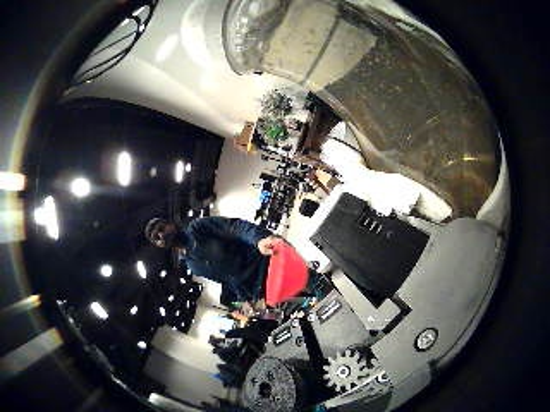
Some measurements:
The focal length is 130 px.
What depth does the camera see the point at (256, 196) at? 529 cm
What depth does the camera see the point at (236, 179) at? 517 cm
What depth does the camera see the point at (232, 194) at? 538 cm
